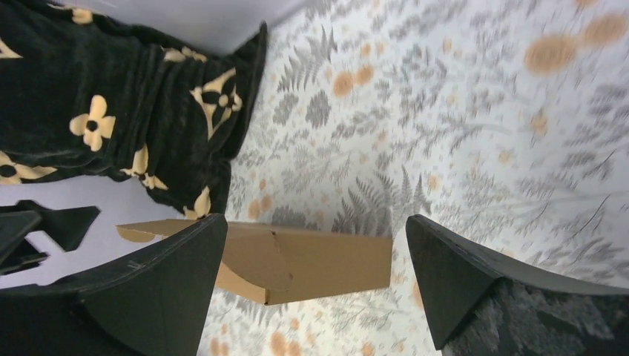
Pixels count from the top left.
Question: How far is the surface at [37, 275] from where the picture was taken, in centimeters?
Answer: 71.8 cm.

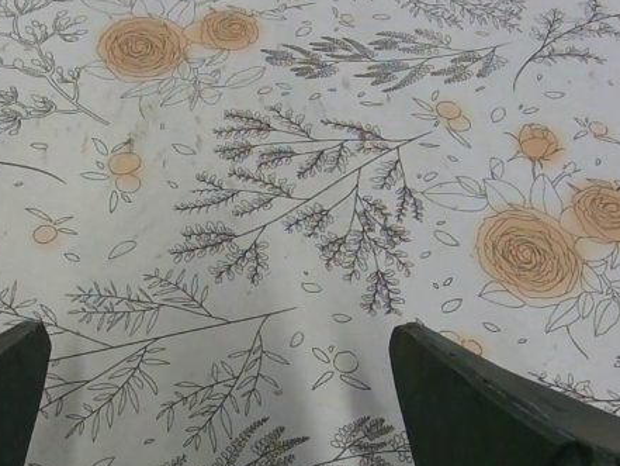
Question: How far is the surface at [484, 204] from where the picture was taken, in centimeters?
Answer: 24.9 cm.

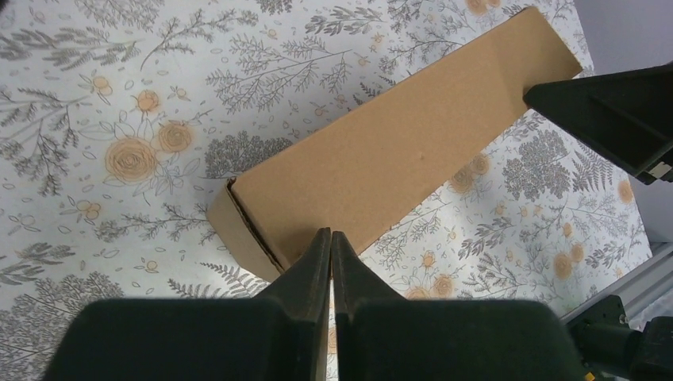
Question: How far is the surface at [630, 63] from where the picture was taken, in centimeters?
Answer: 59.9 cm.

